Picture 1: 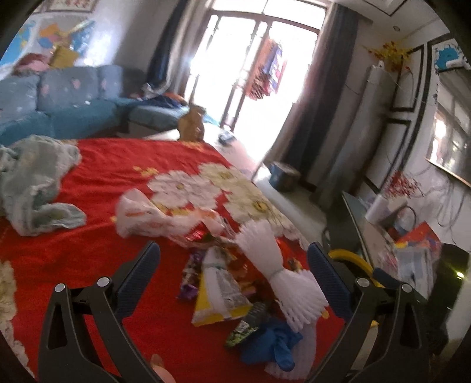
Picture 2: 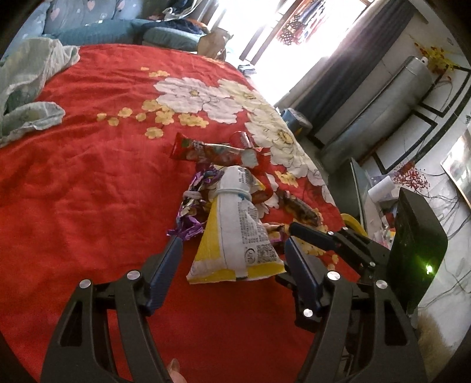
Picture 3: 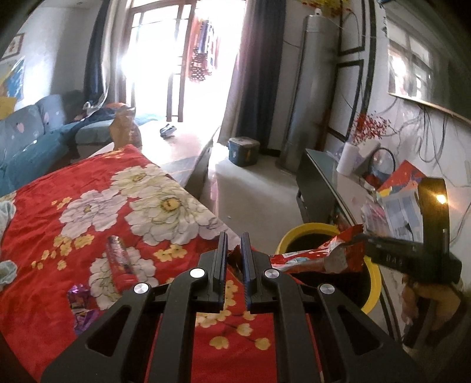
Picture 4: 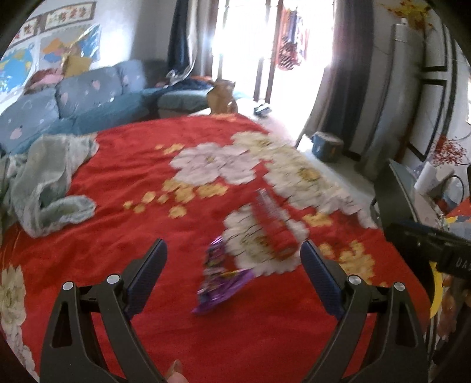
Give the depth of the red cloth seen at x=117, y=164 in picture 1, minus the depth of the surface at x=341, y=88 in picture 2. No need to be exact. -1.1m
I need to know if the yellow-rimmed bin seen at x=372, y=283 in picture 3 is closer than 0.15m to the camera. No
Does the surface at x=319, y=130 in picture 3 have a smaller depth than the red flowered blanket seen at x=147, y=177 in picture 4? No
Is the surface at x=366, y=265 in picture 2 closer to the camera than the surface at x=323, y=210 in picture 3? Yes
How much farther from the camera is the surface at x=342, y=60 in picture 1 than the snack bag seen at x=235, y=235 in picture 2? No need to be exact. 1.2m
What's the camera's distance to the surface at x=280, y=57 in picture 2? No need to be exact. 2.1m
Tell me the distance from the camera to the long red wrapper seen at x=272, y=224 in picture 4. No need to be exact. 0.2m
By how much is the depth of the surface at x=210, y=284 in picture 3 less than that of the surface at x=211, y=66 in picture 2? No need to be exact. 0.3m
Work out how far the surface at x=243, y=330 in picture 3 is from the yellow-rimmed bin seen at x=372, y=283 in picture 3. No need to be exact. 0.3m
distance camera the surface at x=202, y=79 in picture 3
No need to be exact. 2.4m
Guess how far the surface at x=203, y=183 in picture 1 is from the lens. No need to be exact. 0.4m
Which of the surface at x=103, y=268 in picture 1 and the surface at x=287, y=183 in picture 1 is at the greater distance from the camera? The surface at x=287, y=183 in picture 1
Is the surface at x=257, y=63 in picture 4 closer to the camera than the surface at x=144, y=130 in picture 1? No
